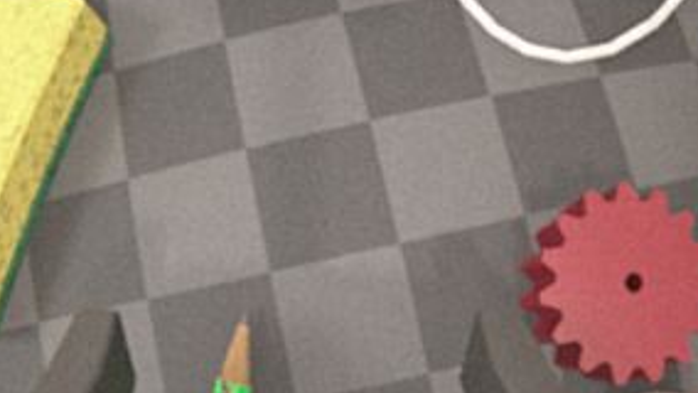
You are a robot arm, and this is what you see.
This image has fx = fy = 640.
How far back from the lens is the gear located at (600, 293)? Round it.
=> approx. 0.15 m
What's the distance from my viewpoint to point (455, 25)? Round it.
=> approx. 0.19 m
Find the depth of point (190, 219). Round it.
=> approx. 0.18 m
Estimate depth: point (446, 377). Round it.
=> approx. 0.17 m
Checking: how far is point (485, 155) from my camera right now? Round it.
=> approx. 0.18 m
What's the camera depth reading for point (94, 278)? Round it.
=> approx. 0.18 m
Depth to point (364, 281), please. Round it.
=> approx. 0.18 m
